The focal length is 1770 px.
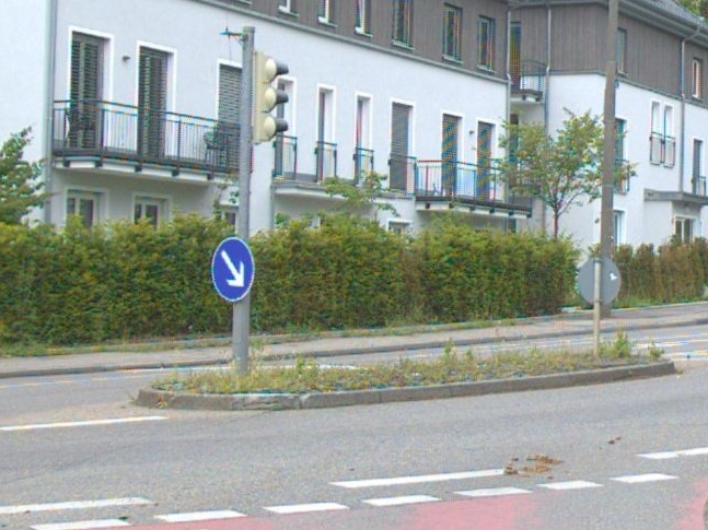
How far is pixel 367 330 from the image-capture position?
33954 mm

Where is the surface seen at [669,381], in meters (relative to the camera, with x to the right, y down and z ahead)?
(3.65, 1.30, 20.35)

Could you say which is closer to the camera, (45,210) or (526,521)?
(526,521)

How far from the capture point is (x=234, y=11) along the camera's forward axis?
137 ft

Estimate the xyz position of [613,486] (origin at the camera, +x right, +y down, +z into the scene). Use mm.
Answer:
(1737, 1434, 11842)

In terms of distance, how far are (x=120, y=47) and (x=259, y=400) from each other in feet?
73.4

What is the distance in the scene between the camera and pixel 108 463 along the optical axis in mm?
13083

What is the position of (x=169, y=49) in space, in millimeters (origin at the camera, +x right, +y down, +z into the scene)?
(-3976, -4481, 39649)

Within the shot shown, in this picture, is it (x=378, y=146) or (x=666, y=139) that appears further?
(x=666, y=139)

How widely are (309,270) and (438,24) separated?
18.3 metres

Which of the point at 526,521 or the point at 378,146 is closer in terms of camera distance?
the point at 526,521

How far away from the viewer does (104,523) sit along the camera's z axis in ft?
33.3

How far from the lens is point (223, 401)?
16.9m

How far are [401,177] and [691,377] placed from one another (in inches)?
1094

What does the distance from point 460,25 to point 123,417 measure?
3627cm

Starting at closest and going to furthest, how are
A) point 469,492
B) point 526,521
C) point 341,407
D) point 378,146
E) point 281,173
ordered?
point 526,521 → point 469,492 → point 341,407 → point 281,173 → point 378,146

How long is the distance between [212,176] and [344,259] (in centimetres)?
637

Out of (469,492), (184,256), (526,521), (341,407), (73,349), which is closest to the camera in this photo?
(526,521)

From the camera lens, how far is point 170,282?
3099cm

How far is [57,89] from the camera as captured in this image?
36.6 metres

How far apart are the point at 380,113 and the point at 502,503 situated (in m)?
36.6

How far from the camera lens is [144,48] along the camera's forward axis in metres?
39.0

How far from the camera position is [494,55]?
53339 millimetres
